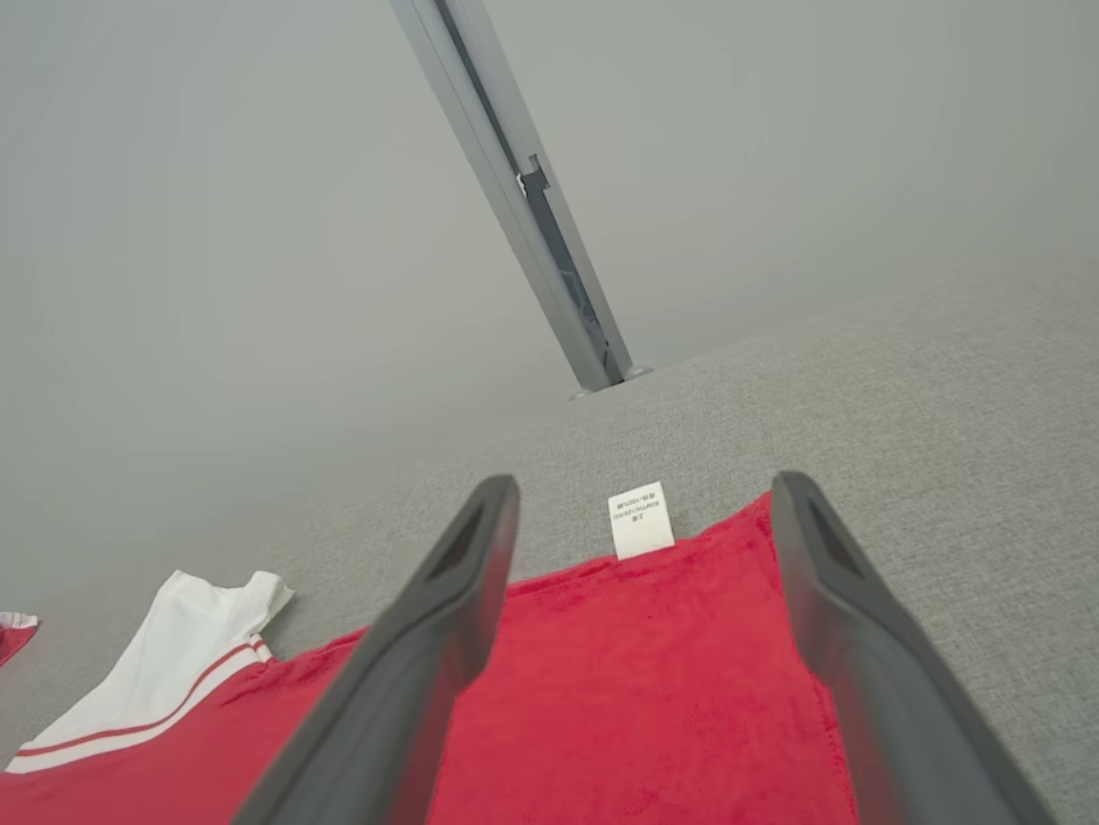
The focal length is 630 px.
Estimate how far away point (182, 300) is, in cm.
67.9
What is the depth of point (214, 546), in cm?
47.6
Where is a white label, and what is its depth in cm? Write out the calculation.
Pixel: (640, 520)
Endpoints: (631, 490), (646, 551)
Size in pixels = √((646 − 631)² + (551 − 490)²) = 63 px
True size ≈ 2.8 cm
Distance = focal length × true size ÷ size in pixels = 630 × 2.8 ÷ 63 = 28.0 cm
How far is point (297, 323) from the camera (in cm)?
69.7
